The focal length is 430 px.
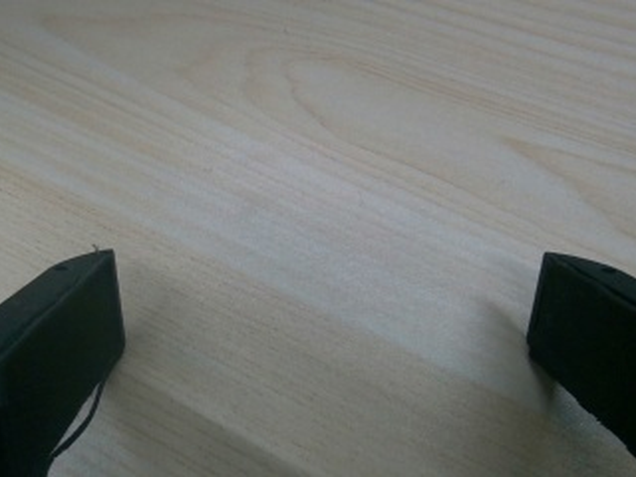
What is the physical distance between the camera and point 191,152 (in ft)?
0.395

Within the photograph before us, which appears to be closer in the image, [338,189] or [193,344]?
[193,344]

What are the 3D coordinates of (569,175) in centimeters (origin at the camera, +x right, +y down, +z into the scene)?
(6.9, -1.7, 12.4)

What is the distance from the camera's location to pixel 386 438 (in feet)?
0.295

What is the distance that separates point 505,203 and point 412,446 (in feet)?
0.219

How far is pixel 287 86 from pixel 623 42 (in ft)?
0.375

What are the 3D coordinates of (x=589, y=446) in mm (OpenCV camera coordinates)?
(55, 43, 92)

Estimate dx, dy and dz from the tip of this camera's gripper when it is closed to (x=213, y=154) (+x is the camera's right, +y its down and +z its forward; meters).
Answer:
(-0.030, -0.030, 0.008)

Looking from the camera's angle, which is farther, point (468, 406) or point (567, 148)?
point (567, 148)

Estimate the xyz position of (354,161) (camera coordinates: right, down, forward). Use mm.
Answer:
(10, -21, 122)

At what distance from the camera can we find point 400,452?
8.9 centimetres

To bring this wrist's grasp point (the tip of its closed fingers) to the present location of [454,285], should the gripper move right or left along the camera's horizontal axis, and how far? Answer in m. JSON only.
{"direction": "right", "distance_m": 0.032}

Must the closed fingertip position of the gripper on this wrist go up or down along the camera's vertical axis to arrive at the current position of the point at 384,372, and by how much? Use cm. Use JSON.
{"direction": "down", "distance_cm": 2.3}

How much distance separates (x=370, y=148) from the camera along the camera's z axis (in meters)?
0.125

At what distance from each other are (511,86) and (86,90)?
0.133 meters

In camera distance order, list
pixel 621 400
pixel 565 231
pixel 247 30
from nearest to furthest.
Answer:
pixel 621 400 → pixel 565 231 → pixel 247 30

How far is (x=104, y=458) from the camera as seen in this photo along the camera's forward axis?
0.084m

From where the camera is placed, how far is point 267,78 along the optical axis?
135mm

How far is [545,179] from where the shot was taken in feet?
0.404

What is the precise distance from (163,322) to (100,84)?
0.271 feet

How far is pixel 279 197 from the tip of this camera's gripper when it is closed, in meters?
0.020

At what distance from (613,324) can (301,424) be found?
0.059 m

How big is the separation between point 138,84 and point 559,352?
0.431ft

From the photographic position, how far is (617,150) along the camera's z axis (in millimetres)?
130

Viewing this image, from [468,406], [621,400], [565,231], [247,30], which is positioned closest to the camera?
[621,400]

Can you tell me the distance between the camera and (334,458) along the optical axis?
8.7 cm

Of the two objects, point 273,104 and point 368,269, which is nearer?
point 368,269
